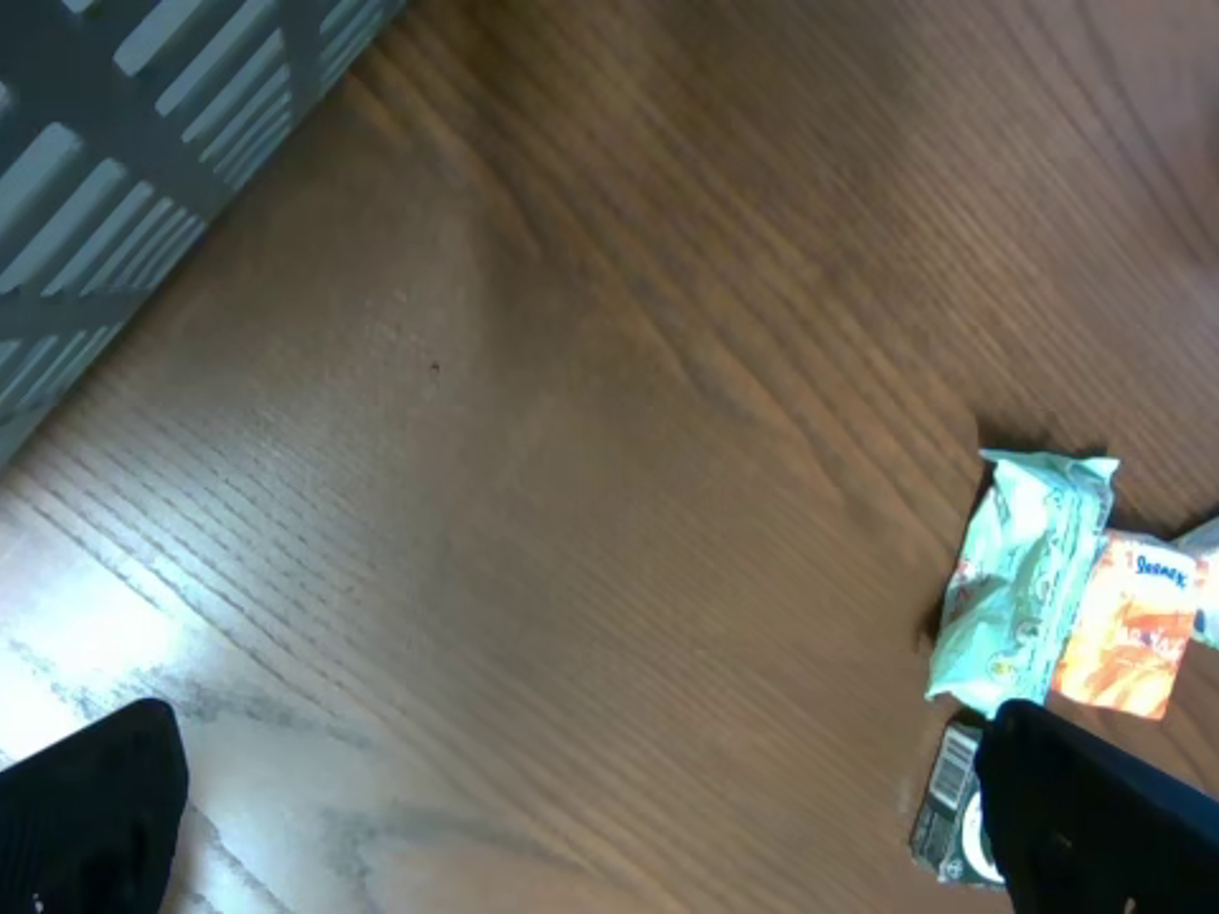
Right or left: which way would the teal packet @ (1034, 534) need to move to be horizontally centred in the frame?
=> left
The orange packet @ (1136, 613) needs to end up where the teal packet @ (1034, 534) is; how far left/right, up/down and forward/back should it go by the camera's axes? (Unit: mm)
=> 54 mm left / 35 mm up / 18 mm back
